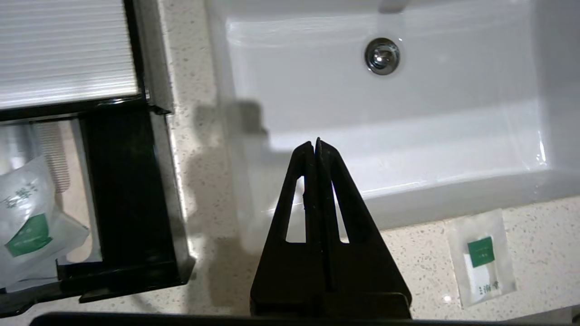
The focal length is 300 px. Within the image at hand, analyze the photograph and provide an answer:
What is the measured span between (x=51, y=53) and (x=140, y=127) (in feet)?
0.26

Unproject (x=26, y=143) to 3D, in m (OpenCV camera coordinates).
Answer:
(-0.223, -0.020, 0.246)

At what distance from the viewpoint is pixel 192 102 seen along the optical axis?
0.29 m

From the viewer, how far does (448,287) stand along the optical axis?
32.2cm

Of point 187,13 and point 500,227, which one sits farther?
point 500,227

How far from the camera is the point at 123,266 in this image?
0.900ft

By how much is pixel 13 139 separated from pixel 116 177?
0.273ft

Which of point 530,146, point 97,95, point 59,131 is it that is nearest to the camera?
point 97,95

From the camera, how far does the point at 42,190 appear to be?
0.24 metres

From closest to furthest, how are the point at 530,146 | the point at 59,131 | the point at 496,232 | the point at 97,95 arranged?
the point at 97,95 → the point at 59,131 → the point at 496,232 → the point at 530,146

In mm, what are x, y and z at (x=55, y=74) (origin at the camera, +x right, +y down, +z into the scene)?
(-173, -69, 215)

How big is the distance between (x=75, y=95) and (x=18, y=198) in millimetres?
101

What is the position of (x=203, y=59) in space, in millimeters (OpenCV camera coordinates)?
(-86, -106, 289)

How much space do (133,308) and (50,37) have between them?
0.806 feet

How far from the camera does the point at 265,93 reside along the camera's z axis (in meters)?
0.40

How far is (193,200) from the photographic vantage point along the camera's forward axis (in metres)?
0.29

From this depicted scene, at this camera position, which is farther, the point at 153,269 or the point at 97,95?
the point at 153,269

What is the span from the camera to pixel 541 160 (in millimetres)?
449

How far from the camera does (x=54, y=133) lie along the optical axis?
0.824ft

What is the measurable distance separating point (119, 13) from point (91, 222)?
181mm

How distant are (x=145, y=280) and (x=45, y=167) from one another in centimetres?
13.0

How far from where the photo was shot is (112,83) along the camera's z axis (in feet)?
0.72

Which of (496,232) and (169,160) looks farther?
(496,232)
